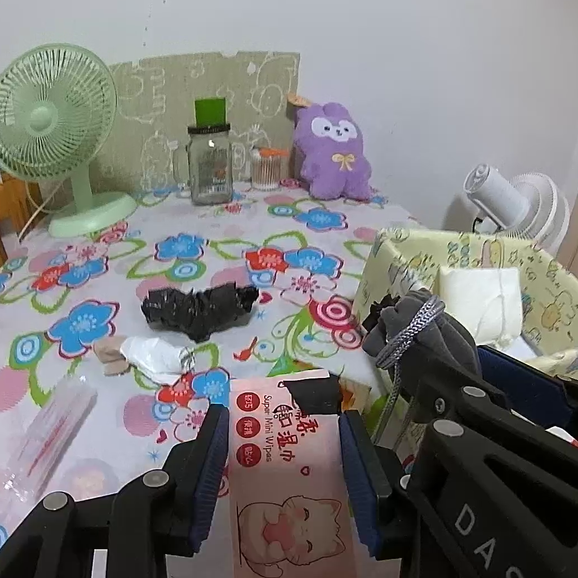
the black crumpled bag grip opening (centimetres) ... 4.6
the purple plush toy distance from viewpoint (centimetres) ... 55.5
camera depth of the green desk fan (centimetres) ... 32.3
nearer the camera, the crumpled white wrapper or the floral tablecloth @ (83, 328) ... crumpled white wrapper
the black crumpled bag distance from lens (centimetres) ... 29.6
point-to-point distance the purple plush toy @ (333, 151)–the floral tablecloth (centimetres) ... 49.8
